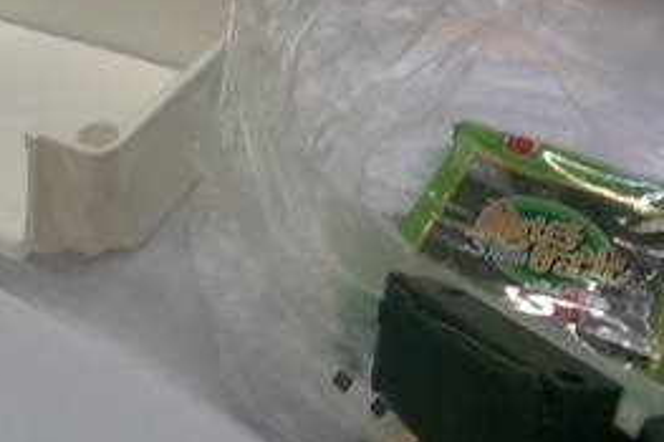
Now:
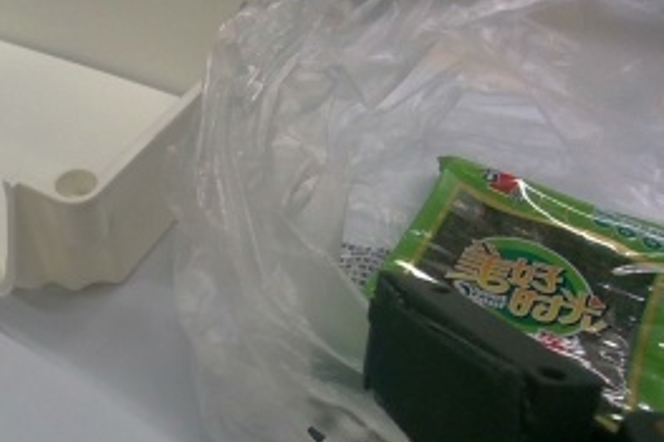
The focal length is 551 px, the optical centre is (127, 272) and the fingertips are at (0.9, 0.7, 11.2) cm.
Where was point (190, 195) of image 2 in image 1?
[215, 140]
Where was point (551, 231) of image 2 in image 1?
[569, 191]
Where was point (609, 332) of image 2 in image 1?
[631, 285]
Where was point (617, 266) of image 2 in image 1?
[636, 224]
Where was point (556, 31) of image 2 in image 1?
out of view
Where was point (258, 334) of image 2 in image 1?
[284, 279]
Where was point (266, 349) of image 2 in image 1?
[291, 294]
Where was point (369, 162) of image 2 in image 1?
[383, 131]
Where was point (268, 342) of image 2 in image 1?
[294, 287]
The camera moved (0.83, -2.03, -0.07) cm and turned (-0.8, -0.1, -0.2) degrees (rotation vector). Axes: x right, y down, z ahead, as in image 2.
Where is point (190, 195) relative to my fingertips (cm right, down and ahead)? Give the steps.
In image 1: (215, 140)
Lens distortion: small
Corrected for the turn = (215, 140) rotated by (0.8, 0.1, 0.2) degrees = (217, 132)
Disparity in y = 132 - 195 = -63 px
Pixels from centre = 132 - 272 = -140 px
Depth = (focal length * move down - pixels from centre * move ahead) / disparity = (551 * (-2.03) - (-140) * (-0.07)) / (-63) = (-1118.53 - 9.8) / (-63) = -1128.33 / (-63) = 17.9 cm
Right of the camera = (x - centre x) * depth / focal length = (190 - 127) * 17.9 / 551 = 2.0 cm
Down from the camera = (y - centre y) * depth / focal length = (195 - 272) * 17.9 / 551 = -2.5 cm
From the fingertips = (right, down, depth) - fingertips = (2.0, -2.5, 17.9) - (0.9, 0.7, 11.2) = (1.1, -3.2, 6.7) cm
Is that point where the fingertips would close? no
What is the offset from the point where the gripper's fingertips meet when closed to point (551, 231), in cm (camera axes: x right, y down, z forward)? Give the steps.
In image 1: (569, 191)
Lens distortion: small
Corrected for the turn = (569, 191) rotated by (0.8, 0.1, 0.2) degrees = (572, 185)
Disparity in y = 185 - 231 = -46 px
Pixels from centre = 185 - 272 = -87 px
Depth = (focal length * move down - pixels from centre * move ahead) / disparity = (551 * (-2.03) - (-87) * (-0.07)) / (-46) = (-1118.53 - 6.09) / (-46) = -1124.62 / (-46) = 24.4 cm
Right of the camera ~ 19.0 cm
Down from the camera ~ -1.9 cm
From the fingertips = (right, down, depth) - fingertips = (19.0, -1.9, 24.4) - (0.9, 0.7, 11.2) = (18.1, -2.6, 13.2) cm
Is that point where the fingertips would close? no
